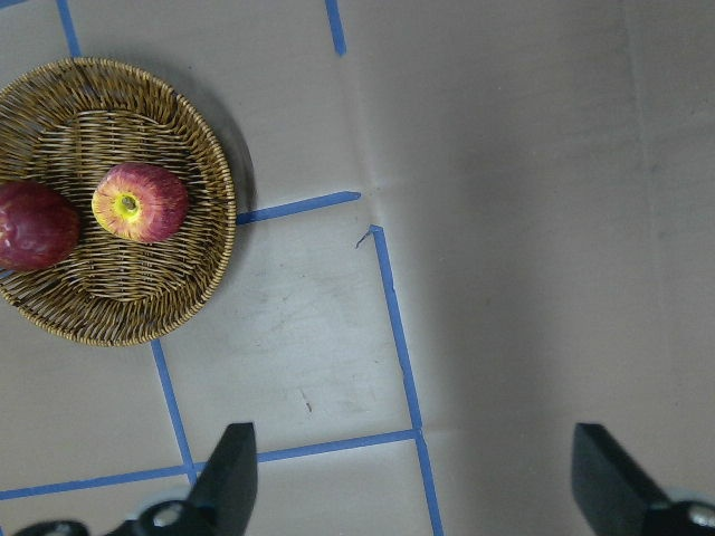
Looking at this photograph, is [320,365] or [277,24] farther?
[320,365]

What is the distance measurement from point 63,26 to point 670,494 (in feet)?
2.349

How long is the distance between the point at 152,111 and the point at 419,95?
23.8 centimetres

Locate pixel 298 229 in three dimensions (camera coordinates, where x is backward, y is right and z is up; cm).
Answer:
(-48.5, -6.3, 3.5)

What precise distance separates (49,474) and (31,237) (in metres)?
0.280

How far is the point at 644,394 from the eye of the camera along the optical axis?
48.5cm

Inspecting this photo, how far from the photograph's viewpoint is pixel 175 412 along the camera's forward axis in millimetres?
530

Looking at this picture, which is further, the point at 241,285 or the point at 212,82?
the point at 241,285

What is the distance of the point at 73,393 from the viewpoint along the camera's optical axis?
1.758 feet

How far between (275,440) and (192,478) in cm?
10.2

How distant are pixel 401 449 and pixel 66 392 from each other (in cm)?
34.8

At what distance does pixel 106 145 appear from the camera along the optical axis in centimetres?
48.3

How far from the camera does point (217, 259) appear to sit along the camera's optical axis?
465 mm

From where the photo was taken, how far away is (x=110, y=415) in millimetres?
537

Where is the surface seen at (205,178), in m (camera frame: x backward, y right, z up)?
(-0.476, -0.148, 0.082)

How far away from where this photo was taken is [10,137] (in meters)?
0.475

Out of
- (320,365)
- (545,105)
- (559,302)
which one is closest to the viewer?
(545,105)

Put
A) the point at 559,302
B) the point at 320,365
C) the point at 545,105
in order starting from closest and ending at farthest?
the point at 545,105
the point at 559,302
the point at 320,365

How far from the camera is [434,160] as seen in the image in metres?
0.464

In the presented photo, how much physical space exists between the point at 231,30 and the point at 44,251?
0.252 metres

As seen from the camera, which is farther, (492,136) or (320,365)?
(320,365)

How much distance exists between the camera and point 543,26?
43.6 cm

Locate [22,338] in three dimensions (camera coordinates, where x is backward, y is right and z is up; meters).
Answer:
(-0.529, -0.350, -0.073)
